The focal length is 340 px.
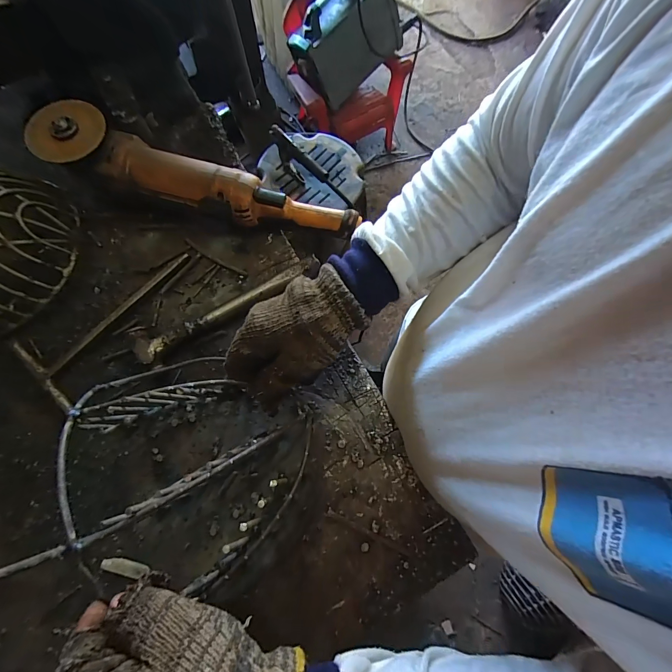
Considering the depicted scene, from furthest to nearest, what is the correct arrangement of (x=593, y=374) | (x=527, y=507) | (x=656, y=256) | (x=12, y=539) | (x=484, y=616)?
(x=484, y=616), (x=12, y=539), (x=527, y=507), (x=593, y=374), (x=656, y=256)

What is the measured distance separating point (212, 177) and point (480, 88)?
1979 millimetres

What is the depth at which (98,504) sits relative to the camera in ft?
1.201

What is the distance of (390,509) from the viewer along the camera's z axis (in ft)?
1.171

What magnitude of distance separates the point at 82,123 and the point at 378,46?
1.260 meters

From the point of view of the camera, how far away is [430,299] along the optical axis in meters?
0.357

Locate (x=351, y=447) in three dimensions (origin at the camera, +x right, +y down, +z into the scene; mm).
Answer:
(17, 121, 374)

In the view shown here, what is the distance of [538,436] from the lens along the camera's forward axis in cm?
19.8

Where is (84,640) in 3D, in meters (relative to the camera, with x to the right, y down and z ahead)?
(-0.157, 0.190, 0.215)

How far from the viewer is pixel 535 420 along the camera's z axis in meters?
0.202

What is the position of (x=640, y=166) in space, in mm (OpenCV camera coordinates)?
(130, -72, 147)

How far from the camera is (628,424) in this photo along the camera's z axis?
6.23 inches

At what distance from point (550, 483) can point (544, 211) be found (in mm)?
149

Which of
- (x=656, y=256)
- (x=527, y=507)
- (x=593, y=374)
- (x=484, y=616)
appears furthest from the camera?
(x=484, y=616)

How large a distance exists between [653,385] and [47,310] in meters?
0.567

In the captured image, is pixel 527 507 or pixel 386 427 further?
pixel 386 427

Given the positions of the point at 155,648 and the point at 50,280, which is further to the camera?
the point at 50,280

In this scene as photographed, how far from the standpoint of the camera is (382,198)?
151.8 centimetres

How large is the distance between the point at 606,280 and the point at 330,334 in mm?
191

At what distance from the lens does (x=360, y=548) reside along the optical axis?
34.4 centimetres

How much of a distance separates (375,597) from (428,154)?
68.49 inches

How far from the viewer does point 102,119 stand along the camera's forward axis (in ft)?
1.280
